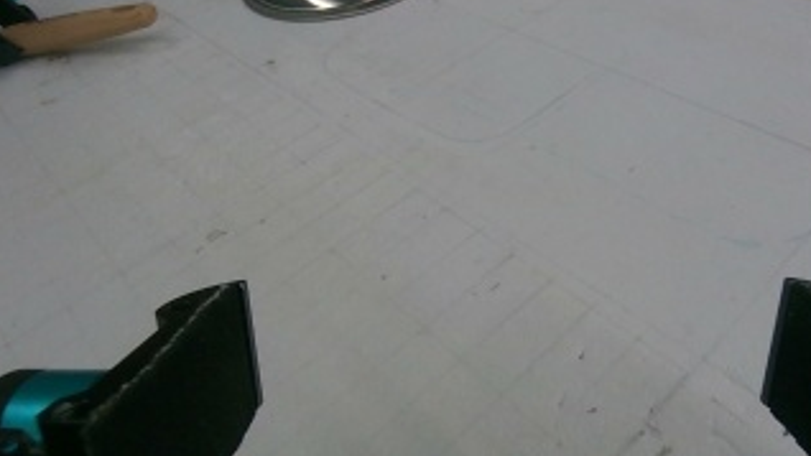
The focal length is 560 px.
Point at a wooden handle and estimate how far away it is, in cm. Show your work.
Location: (70, 31)
Endpoints: (11, 42), (156, 15)
Size in pixels = √((156 - 11)² + (42 - 15)²) = 147 px
True size ≈ 9.6 cm
Depth = focal length · true size / size in pixels = 560 · 9.6 / 147 = 36.6 cm
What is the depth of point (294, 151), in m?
0.278
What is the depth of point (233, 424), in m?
0.085
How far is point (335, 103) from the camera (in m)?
0.302
